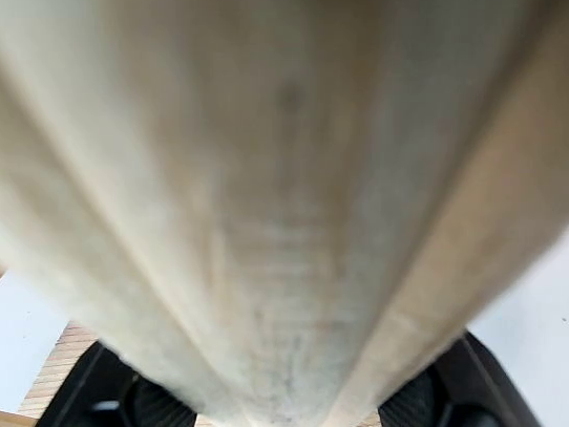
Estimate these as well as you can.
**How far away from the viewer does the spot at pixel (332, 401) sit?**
6.1 centimeters from the camera.

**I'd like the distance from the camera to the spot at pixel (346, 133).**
I'd estimate 3.5 centimeters.

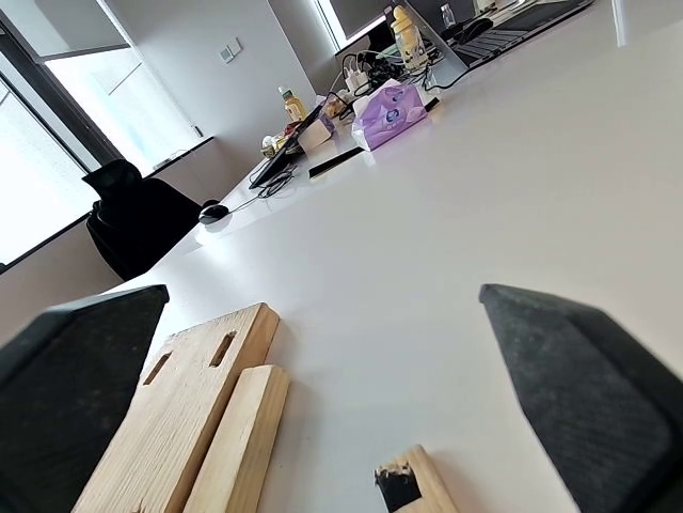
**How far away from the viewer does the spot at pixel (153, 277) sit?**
73.8 centimeters from the camera.

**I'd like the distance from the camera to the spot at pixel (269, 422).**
I'd estimate 20.7 centimeters.

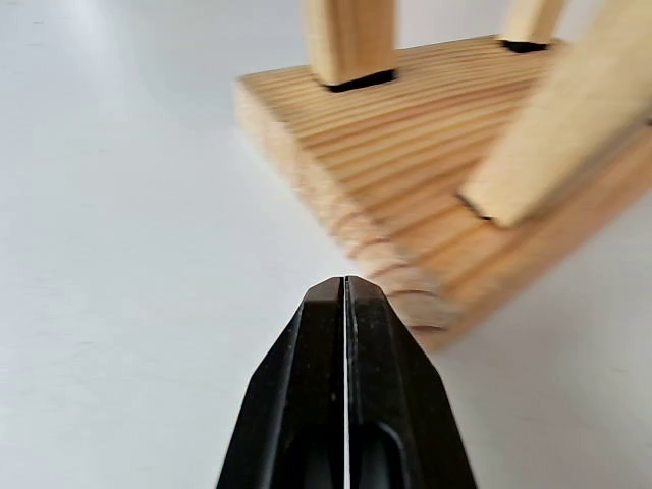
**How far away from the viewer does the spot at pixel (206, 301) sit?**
12.1 centimeters from the camera.

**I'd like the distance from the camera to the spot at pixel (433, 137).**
I'd estimate 15.3 centimeters.

